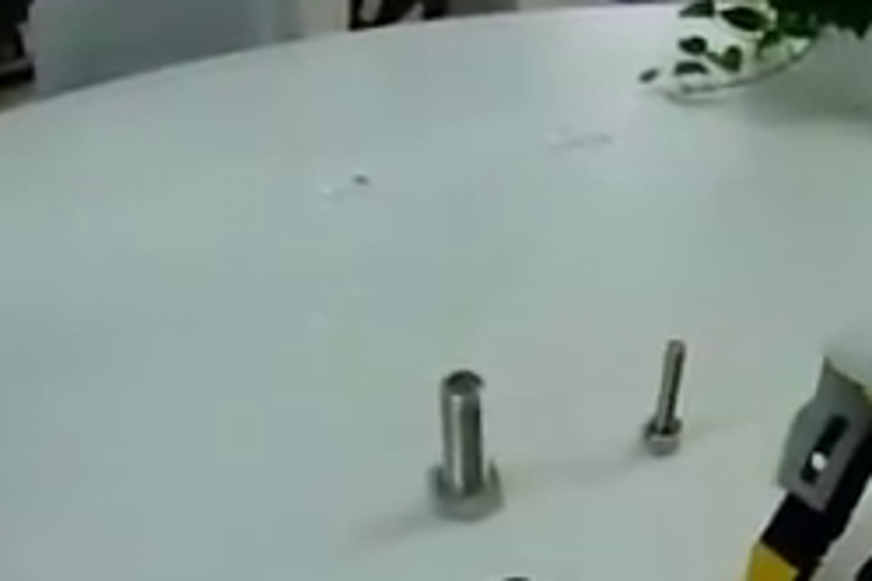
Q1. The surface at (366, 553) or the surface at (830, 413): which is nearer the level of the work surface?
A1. the surface at (366, 553)

